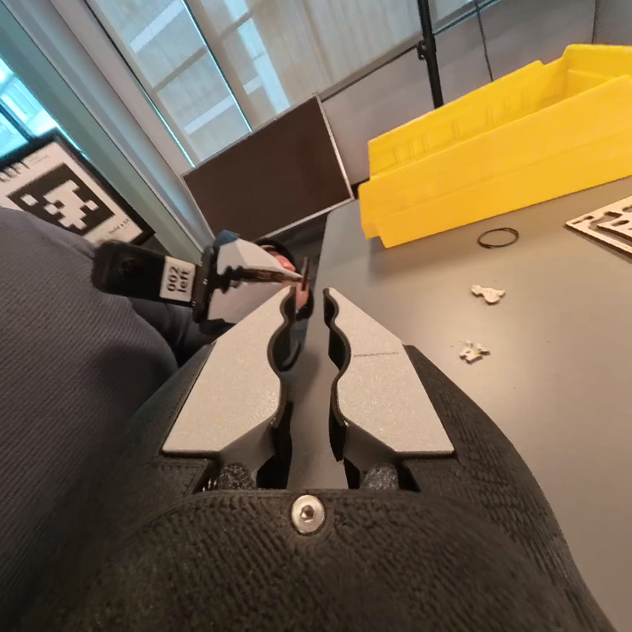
Operator: Check which of point (129, 192) and point (170, 446) is farther from the camera.
Robot: Point (129, 192), it's more distant.
Operator: So how far away from us is point (52, 48) in this picture?
Robot: Point (52, 48) sits about 2.13 m away.
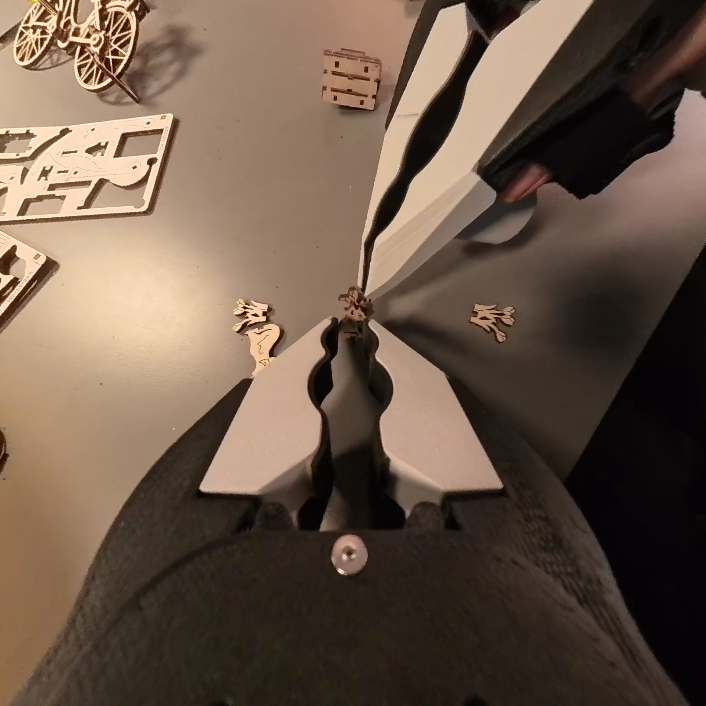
Operator: Check which of point (633, 165) and point (679, 323) is farther from the camera.
Robot: Point (633, 165), it's more distant.
Operator: So how far away from us is point (687, 331) in this picture?
Robot: Point (687, 331) sits about 0.14 m away.
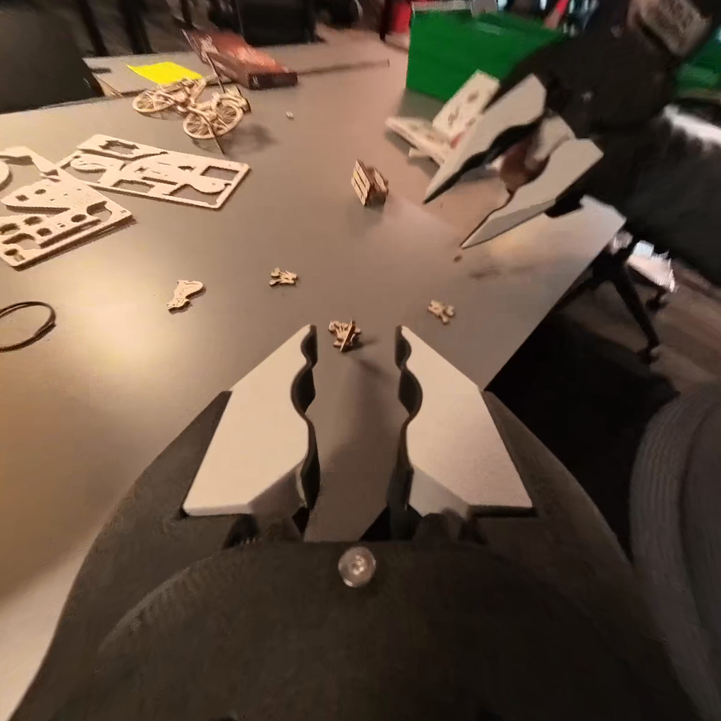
Operator: Check which of point (388, 491) and point (150, 316) is farther from the camera.
Robot: Point (150, 316), it's more distant.
Operator: So how far away from us is point (374, 480) in this picture?
Robot: Point (374, 480) sits about 0.16 m away.
